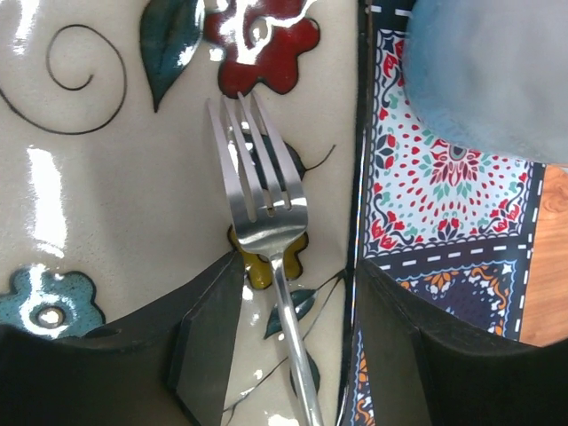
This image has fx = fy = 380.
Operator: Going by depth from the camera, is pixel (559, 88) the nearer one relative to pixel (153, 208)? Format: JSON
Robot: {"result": true}
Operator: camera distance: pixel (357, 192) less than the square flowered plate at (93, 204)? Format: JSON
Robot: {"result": false}
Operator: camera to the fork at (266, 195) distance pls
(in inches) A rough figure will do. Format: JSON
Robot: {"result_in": 5}
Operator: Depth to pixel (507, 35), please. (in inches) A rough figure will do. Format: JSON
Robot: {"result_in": 4}
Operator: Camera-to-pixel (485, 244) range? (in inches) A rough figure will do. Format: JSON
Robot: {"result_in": 8}
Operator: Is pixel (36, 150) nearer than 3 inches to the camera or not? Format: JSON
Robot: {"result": false}
